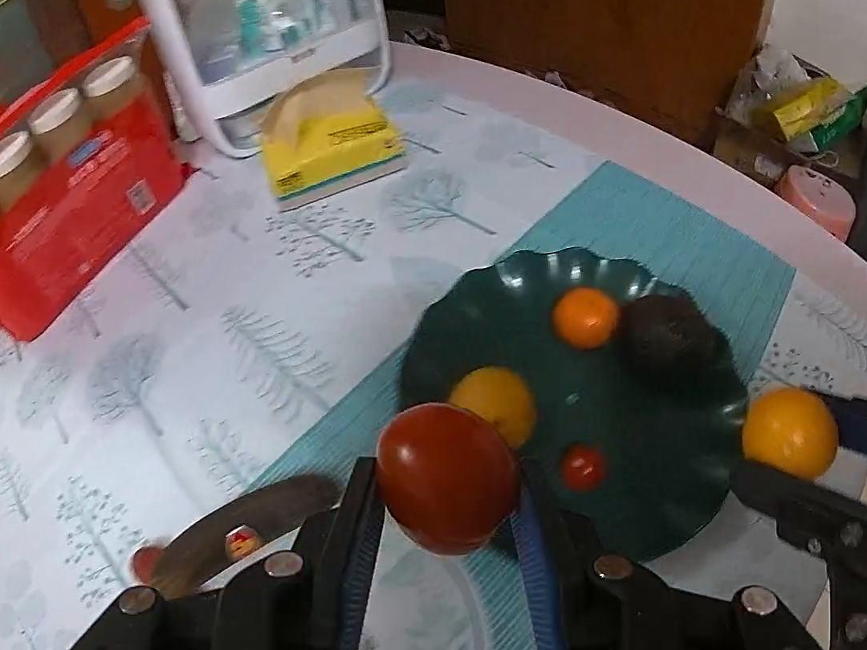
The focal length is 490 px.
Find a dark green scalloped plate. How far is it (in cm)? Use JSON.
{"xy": [672, 451], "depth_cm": 29.9}
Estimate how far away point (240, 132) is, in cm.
50.0
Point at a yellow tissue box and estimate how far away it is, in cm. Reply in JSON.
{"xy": [328, 140], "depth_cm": 43.6}
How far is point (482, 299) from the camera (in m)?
0.362
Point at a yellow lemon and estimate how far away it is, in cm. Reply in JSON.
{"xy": [493, 393], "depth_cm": 28.4}
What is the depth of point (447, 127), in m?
0.525
